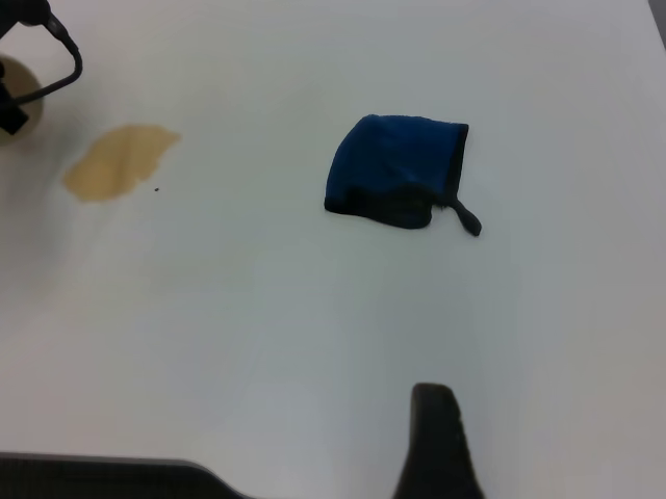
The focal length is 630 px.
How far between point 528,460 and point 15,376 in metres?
0.393

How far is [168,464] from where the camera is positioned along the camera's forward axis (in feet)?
1.510

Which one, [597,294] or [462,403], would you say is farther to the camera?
[597,294]

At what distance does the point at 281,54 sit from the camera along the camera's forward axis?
698 mm

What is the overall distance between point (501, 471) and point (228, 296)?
252mm

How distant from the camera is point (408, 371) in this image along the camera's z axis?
1.635 ft

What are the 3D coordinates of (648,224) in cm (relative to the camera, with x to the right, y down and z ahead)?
(28.9, -2.8, 57.4)

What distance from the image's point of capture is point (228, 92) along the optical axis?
667 millimetres

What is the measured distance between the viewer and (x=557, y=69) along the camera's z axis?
0.684 metres

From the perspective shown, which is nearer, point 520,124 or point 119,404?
point 119,404

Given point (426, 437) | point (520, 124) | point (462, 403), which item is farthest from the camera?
point (520, 124)

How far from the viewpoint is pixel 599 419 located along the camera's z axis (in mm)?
478

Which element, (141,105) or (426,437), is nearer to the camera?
(426,437)

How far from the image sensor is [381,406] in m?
0.483

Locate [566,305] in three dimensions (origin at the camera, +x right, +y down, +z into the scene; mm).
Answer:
(199, 42, 530)

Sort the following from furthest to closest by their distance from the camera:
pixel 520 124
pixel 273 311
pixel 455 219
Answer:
pixel 520 124 > pixel 455 219 > pixel 273 311

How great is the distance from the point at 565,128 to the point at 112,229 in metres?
0.448

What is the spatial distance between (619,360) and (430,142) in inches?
10.26

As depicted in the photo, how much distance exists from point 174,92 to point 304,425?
1.256 ft

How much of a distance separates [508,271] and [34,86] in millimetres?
474

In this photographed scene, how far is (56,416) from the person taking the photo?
0.480m

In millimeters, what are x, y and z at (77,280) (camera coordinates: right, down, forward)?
(-213, 22, 544)

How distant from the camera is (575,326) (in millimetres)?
519
